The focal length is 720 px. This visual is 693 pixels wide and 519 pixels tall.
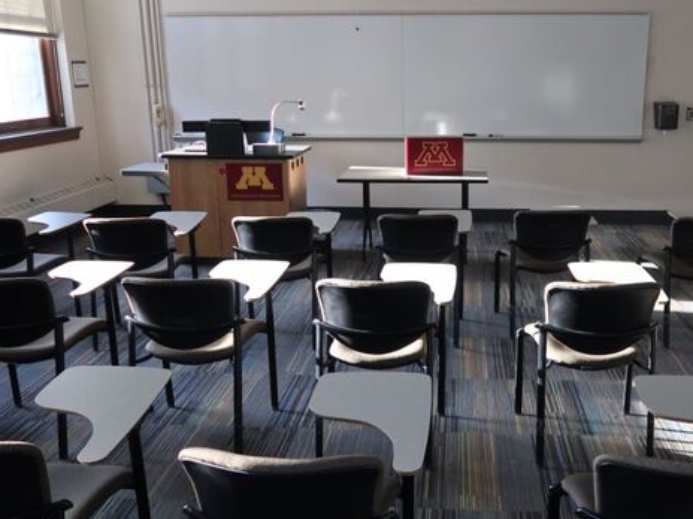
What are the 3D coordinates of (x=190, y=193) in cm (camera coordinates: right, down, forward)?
(-128, -54, 588)

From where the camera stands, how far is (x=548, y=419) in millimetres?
3333

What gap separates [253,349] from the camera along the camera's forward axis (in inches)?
168

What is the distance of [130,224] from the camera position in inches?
158

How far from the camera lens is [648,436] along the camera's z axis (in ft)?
9.23

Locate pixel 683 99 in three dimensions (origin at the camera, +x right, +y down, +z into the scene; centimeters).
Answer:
(330, -158, 708)

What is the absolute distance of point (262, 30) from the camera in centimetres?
731

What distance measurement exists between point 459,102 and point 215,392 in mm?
4657

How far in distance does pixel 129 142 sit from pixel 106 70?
78 cm

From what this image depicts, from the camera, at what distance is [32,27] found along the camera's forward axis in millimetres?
6729

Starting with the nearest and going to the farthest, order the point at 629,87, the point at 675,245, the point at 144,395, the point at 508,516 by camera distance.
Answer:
the point at 144,395, the point at 508,516, the point at 675,245, the point at 629,87

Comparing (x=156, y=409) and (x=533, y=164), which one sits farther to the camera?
(x=533, y=164)

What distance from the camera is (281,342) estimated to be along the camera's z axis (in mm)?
4356

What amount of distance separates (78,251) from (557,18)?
504cm

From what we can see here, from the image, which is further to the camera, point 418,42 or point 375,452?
point 418,42

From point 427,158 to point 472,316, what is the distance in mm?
1600

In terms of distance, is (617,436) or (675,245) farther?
(675,245)

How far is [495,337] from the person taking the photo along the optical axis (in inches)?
172

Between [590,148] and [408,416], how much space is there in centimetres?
610

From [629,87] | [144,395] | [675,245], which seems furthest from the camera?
[629,87]

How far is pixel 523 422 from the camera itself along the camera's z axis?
3.29 m

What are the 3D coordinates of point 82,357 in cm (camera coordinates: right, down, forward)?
(-152, 56, 415)

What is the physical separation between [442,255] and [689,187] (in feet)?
14.1
